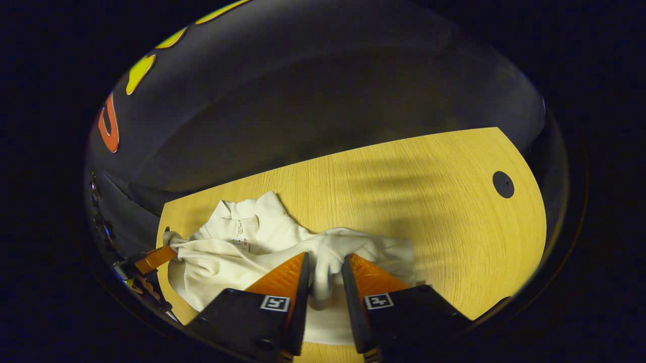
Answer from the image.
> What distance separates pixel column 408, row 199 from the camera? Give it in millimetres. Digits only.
188
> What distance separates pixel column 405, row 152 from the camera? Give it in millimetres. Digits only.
229
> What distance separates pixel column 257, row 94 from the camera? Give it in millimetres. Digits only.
164
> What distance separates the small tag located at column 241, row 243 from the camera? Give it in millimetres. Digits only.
214
